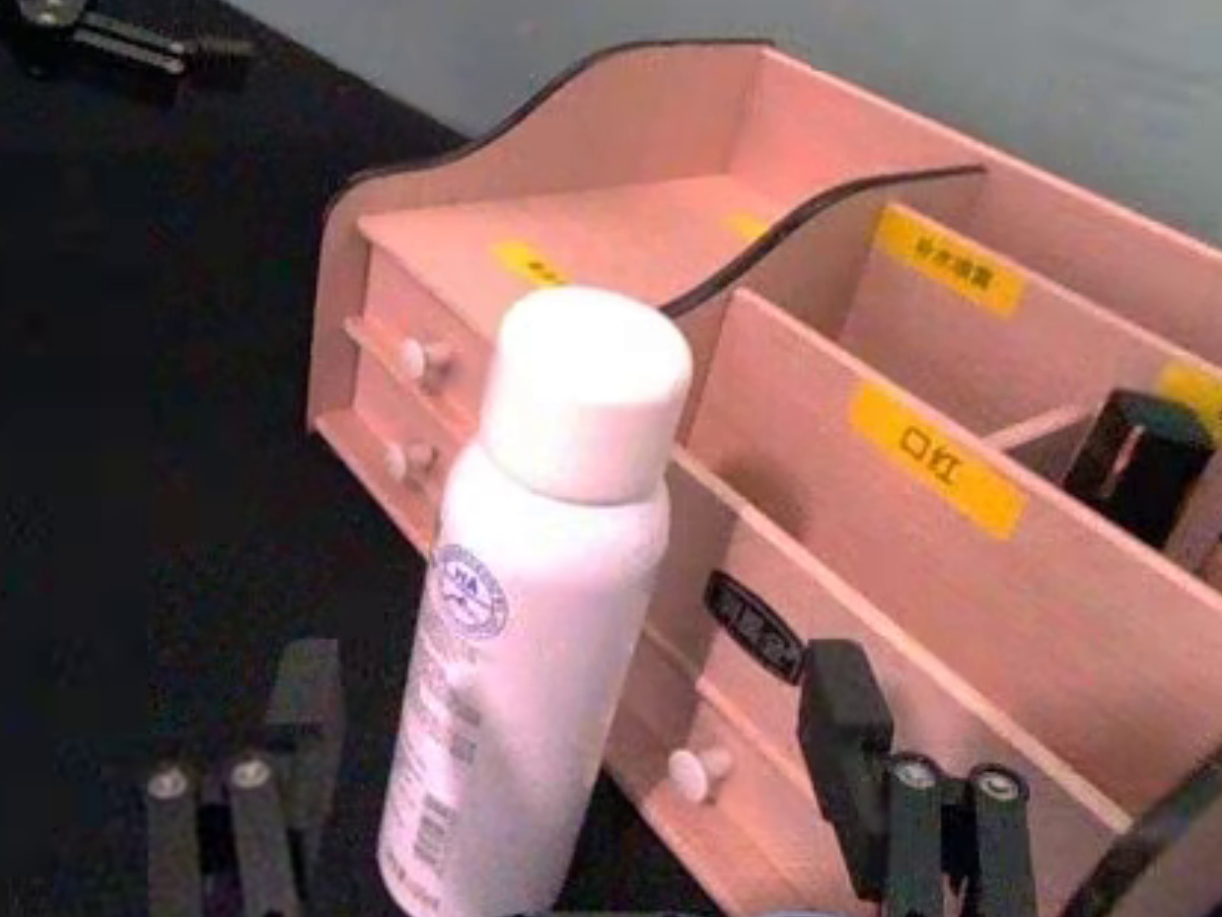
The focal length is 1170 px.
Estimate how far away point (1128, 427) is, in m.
0.262
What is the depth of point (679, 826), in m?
0.284
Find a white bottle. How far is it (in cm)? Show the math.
Location: (557, 507)
Opposite edges: (423, 590), (638, 635)
Apparent size = sqrt((638 - 423)^2 + (635 - 590)^2) = 220 px
True size ≈ 4.2 cm
Depth = focal length * true size / apparent size = 1170 * 4.2 / 220 = 22.3 cm
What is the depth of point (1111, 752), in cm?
25.6
